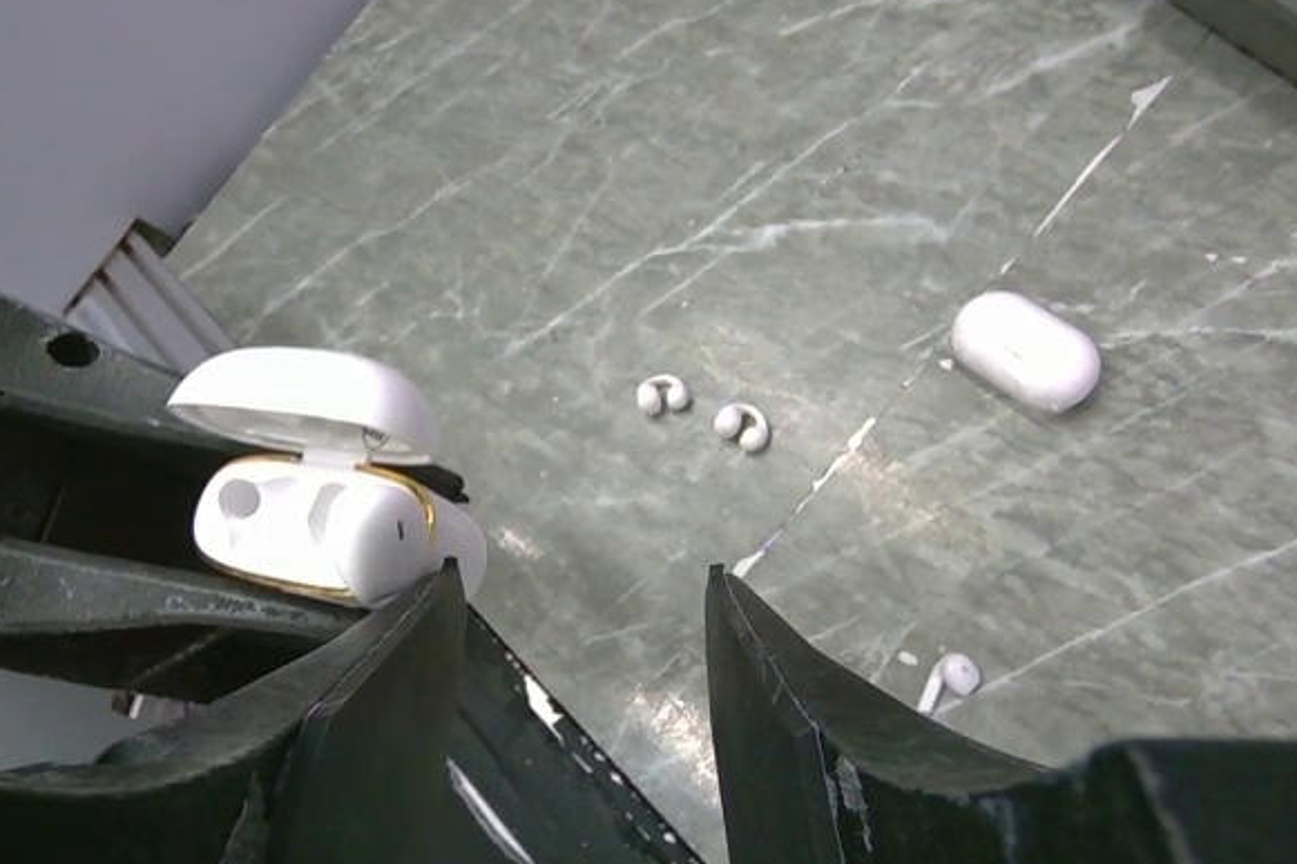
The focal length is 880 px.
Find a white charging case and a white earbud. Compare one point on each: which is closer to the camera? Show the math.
White charging case: at (298, 519), depth ≈ 15.3 cm
White earbud: at (958, 675), depth ≈ 38.0 cm
Compare the depths: 15.3 < 38.0
Answer: white charging case
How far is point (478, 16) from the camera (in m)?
0.607
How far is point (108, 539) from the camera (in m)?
0.197
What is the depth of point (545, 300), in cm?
52.3
